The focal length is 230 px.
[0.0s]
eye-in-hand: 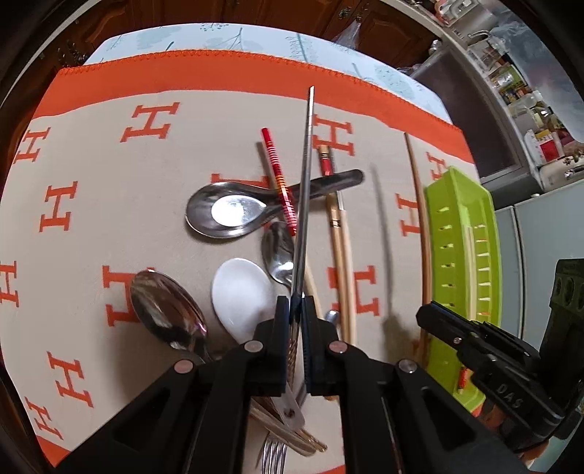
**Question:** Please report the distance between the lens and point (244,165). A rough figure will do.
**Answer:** 0.17 m

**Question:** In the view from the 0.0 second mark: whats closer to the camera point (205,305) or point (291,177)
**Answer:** point (205,305)

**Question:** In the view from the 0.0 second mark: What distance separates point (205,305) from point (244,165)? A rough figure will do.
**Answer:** 0.11 m

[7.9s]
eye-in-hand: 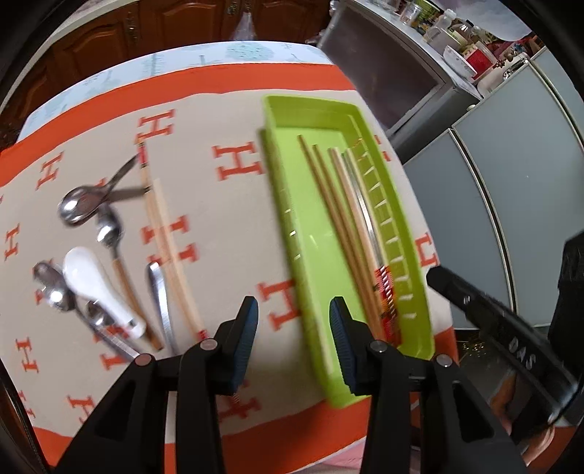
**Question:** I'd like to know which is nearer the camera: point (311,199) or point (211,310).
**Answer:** point (211,310)

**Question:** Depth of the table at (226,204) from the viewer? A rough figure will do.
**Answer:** 0.20 m

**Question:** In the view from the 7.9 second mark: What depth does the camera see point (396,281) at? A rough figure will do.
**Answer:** 0.22 m

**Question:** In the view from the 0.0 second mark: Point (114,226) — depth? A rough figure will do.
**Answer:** 0.13 m

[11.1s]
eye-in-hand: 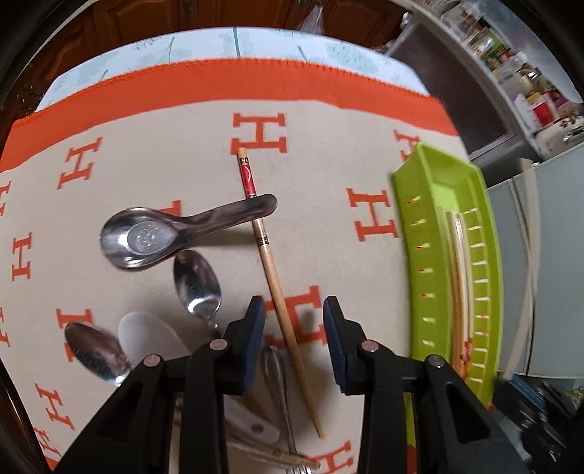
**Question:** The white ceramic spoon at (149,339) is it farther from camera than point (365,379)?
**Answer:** yes

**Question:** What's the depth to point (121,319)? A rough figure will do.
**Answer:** 0.12 m

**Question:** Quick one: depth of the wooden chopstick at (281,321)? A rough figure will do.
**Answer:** 0.15 m

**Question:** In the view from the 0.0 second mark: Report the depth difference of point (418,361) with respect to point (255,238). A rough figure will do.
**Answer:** 0.03 m

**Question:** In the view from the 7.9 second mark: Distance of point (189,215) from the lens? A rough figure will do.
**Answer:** 0.19 m

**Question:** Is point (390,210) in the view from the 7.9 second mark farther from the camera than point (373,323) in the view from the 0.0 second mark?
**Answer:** yes

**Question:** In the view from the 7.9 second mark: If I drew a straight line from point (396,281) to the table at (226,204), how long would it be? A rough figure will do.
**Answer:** 0.19 m

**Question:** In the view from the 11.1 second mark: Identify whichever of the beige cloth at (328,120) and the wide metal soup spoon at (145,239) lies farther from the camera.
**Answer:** the beige cloth

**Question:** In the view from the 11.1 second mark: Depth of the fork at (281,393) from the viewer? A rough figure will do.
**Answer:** 0.14 m

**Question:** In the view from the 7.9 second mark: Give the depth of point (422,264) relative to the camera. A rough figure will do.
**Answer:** 0.24 m

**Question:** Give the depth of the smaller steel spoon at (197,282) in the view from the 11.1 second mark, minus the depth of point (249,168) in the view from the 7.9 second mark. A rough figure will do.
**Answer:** -0.09 m

